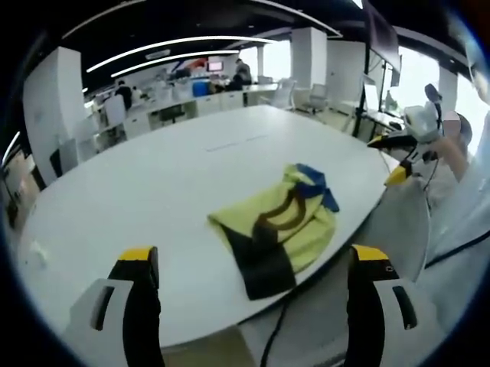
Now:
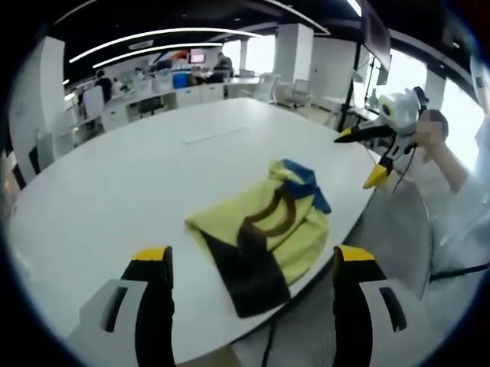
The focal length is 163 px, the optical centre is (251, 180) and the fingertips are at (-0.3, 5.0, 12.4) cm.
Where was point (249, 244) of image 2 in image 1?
[262, 236]
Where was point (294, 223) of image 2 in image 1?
[304, 219]
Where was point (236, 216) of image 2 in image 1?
[253, 213]
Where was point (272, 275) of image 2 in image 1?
[281, 264]
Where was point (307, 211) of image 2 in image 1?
[316, 209]
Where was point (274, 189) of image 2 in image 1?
[287, 190]
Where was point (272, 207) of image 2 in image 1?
[285, 205]
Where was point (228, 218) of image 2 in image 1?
[245, 214]
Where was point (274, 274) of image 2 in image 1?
[283, 263]
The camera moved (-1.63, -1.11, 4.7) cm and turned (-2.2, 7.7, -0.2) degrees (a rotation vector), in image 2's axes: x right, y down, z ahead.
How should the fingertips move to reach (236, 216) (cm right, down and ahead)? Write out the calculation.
In image 1: (253, 213)
Lens distortion: small
Without the rotation = (253, 213) rotated by (2.2, -7.7, 0.2) degrees = (231, 207)
Shift in y = 207 - 216 = -9 px, too small to triangulate
Depth: about 30.6 cm
Right of the camera: about -2.8 cm
Down from the camera: about 7.0 cm
From the fingertips = (right, down, depth) - fingertips = (-2.8, 7.0, 30.6) - (-0.3, 5.0, 12.4) = (-2.5, 2.0, 18.2) cm
Would closing now pinch that exact spot? no
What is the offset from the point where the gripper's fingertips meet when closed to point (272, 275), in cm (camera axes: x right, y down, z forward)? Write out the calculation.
In image 1: (281, 264)
Lens distortion: too large to triangulate
Depth: about 22.6 cm
Right of the camera: about 3.4 cm
Down from the camera: about 15.2 cm
From the fingertips = (right, down, depth) - fingertips = (3.4, 15.2, 22.6) - (-0.3, 5.0, 12.4) = (3.7, 10.2, 10.2) cm
Would closing now pinch that exact spot? no
